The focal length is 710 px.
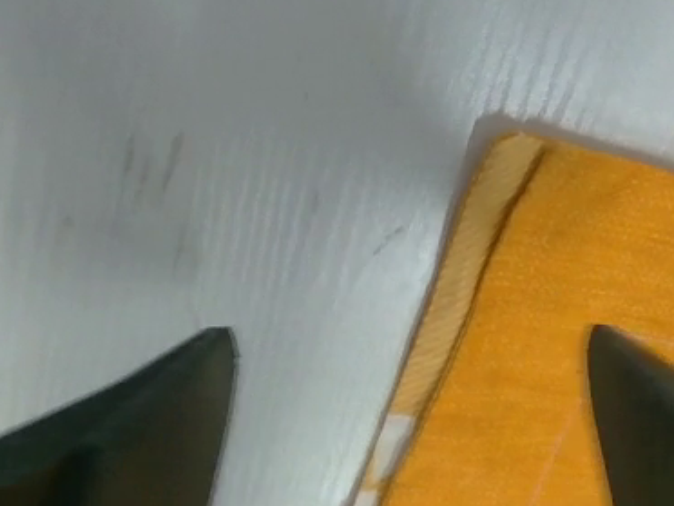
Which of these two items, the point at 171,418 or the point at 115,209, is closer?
the point at 171,418

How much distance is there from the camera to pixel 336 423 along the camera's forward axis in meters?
0.190

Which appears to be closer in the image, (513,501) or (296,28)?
(296,28)

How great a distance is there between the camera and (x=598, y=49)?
147mm

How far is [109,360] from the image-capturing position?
0.566ft

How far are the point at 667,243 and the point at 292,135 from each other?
0.097 m

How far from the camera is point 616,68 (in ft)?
0.489

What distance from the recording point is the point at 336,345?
0.178 meters

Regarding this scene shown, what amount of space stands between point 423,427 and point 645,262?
0.240 ft

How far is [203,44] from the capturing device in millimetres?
139

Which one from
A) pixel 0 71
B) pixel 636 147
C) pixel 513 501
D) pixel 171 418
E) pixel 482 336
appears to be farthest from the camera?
pixel 513 501

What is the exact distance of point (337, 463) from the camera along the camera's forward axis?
0.648 feet

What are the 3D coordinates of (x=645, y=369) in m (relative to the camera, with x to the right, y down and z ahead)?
(0.050, 0.019, 0.110)

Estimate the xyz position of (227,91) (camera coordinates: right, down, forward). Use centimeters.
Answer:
(-2.2, -3.2, 14.4)

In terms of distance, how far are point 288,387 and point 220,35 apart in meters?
0.088

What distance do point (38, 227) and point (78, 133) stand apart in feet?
0.077

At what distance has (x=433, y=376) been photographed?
0.185 m

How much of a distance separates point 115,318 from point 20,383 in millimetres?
29

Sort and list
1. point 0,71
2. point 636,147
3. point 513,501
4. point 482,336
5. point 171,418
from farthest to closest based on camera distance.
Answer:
point 513,501 → point 482,336 → point 636,147 → point 0,71 → point 171,418

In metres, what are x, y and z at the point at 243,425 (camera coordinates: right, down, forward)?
(-0.024, 0.045, 0.187)

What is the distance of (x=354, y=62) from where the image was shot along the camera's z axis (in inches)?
5.65

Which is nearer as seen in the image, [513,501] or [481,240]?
[481,240]

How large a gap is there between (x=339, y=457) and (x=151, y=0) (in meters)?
0.126
